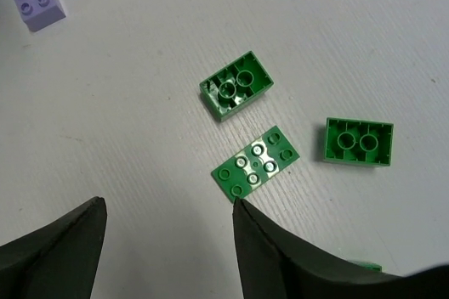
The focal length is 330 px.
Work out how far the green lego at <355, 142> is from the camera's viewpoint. Close to 24.6cm.
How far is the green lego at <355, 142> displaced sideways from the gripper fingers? 13.4cm to the right, roughly.
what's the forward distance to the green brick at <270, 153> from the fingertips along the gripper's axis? I'd say 9.3cm.
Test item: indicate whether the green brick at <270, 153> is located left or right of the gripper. From what I can see, right.
